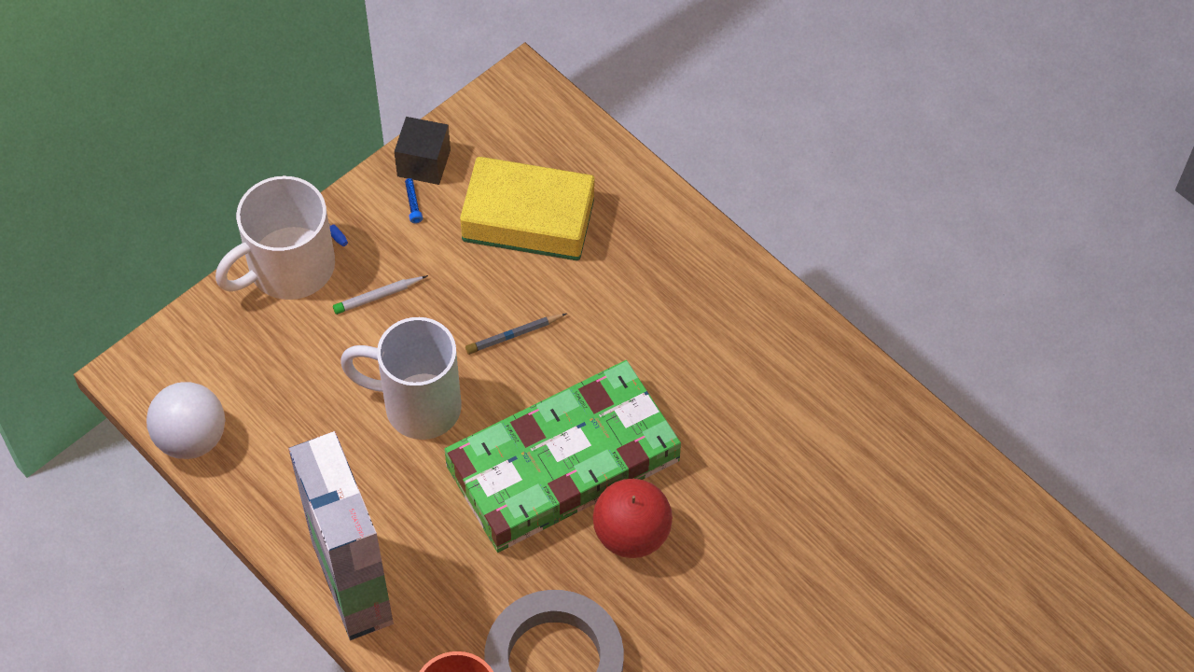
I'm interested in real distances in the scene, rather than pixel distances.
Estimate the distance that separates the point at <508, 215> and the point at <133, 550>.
Around 0.79 metres, point to point.
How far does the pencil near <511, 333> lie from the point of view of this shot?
1.94 metres, roughly.
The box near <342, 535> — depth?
It's 1.65 metres away.
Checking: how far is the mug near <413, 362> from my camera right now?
Around 1.91 metres.
